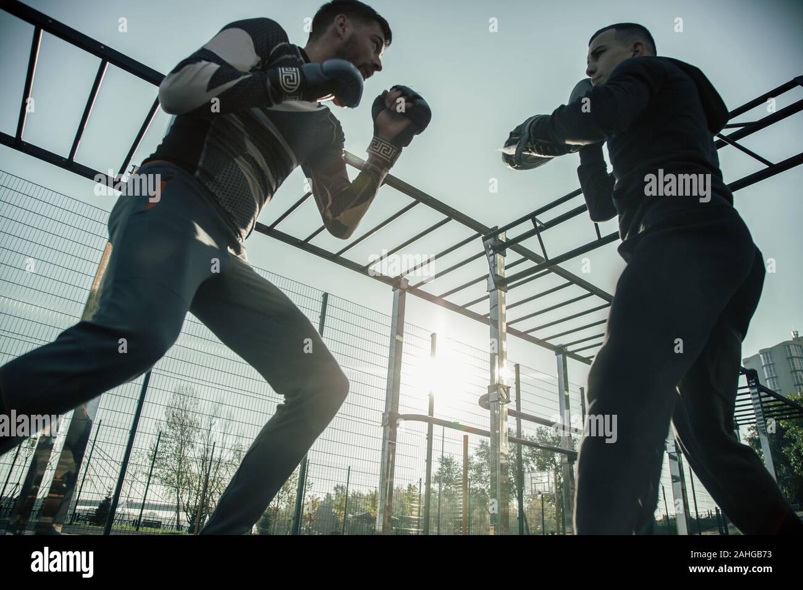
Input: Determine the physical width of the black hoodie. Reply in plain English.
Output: The black hoodie is approximately 0.5 m in width.
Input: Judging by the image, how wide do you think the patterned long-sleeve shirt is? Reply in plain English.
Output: Width-wise, the patterned long-sleeve shirt comes in at 0.5 m.
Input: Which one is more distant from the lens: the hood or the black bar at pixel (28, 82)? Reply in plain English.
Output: Of the hood and the black bar at pixel (28, 82), the one sitting further away is the black bar.
